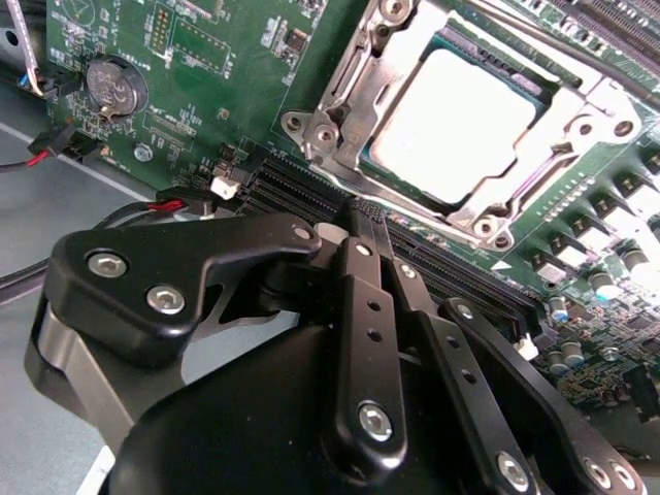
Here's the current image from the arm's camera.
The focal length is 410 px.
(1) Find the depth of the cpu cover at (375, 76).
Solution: 12.7 cm
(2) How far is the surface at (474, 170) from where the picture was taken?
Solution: 13.9 cm
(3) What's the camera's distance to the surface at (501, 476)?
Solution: 6.2 cm
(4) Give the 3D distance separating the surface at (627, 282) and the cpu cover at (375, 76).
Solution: 13.1 cm
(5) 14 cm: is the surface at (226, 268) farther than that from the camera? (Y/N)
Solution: N
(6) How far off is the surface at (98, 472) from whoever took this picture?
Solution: 11.0 cm
